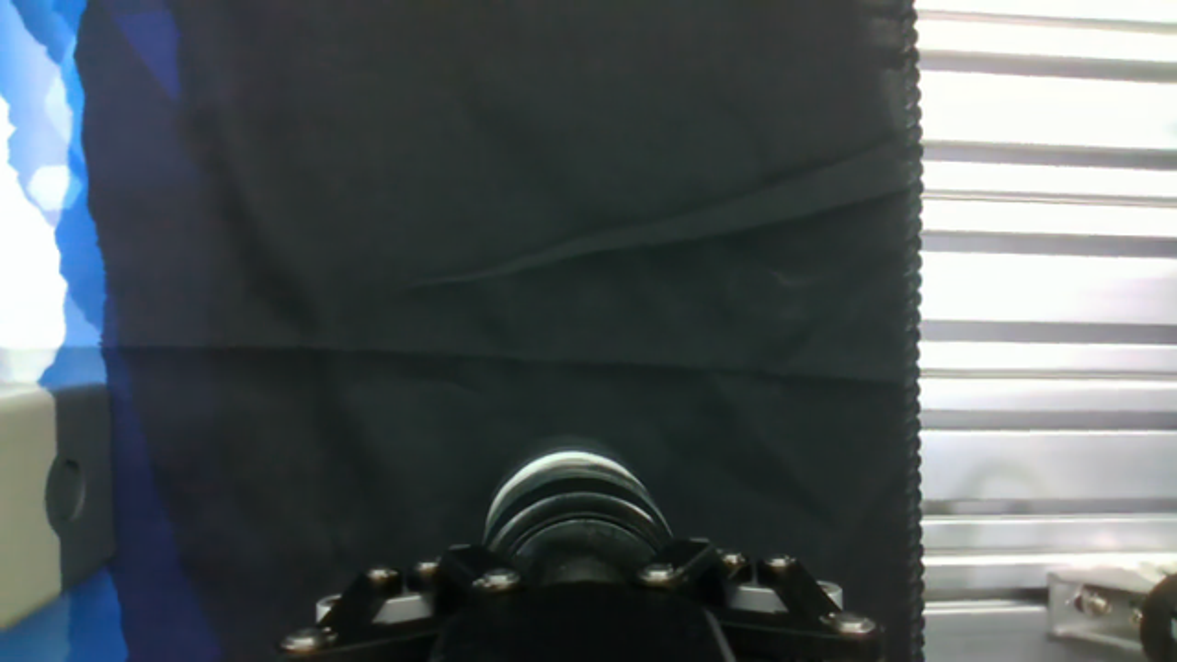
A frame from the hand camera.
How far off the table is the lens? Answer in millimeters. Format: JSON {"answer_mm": 347}
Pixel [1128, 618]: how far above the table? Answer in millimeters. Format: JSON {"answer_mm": 15}
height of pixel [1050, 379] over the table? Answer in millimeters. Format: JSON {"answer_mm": 0}
